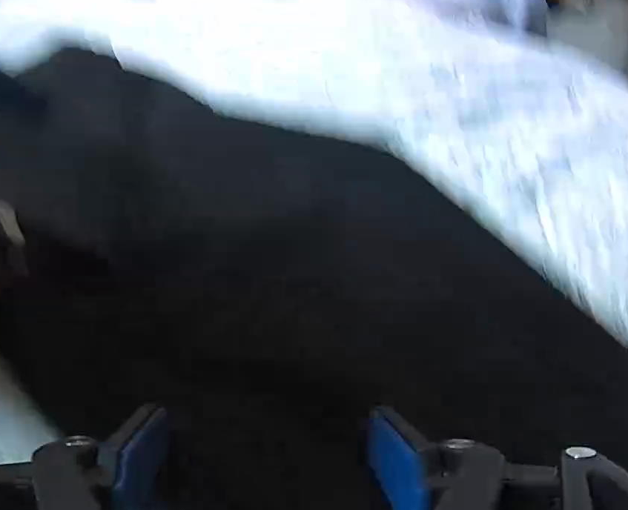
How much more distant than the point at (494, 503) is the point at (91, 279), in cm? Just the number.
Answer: 12.5
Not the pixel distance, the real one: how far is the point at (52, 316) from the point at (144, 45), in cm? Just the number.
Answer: 33.8
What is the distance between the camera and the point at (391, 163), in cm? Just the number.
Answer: 30.5
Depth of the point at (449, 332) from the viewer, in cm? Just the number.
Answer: 19.9
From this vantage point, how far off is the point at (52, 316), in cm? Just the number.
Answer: 18.2
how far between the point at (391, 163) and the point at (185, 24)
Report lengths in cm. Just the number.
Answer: 32.1
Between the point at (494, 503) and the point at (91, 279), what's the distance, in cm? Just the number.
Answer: 17.0
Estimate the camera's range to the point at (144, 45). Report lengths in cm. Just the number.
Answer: 44.4
